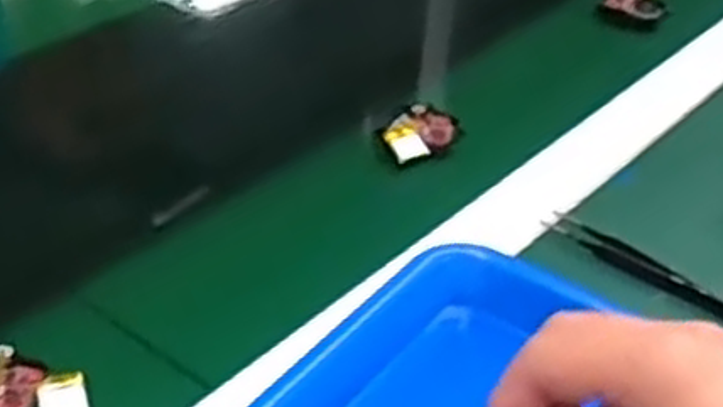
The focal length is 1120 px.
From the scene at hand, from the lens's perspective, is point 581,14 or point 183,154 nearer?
point 581,14

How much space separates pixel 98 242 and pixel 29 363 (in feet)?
2.876

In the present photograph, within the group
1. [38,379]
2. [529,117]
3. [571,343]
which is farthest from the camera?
[529,117]

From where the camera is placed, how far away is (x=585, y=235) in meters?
0.586

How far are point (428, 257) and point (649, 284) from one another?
12.2 cm

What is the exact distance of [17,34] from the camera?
1.253m

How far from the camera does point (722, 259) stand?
0.645m

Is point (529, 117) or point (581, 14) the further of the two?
point (581, 14)

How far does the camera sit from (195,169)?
1.383 m

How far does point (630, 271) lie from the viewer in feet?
1.874

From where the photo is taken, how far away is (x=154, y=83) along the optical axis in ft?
4.423

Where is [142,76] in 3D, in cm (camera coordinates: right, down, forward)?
(-26.5, -15.4, 134.1)

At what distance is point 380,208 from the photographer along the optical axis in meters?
0.598

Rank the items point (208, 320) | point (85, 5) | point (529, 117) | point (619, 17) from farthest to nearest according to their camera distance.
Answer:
1. point (85, 5)
2. point (619, 17)
3. point (529, 117)
4. point (208, 320)

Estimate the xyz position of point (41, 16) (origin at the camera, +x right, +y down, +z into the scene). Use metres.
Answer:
(-0.369, -0.216, 1.265)

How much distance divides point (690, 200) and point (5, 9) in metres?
0.848

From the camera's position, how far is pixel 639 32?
0.789 metres

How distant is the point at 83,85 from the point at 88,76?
12 mm

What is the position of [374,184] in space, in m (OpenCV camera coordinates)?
(0.007, -0.010, 0.617)

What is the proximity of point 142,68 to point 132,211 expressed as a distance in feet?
0.573

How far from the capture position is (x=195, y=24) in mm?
1363

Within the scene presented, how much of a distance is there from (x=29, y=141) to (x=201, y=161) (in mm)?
213

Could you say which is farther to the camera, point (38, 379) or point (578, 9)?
point (578, 9)
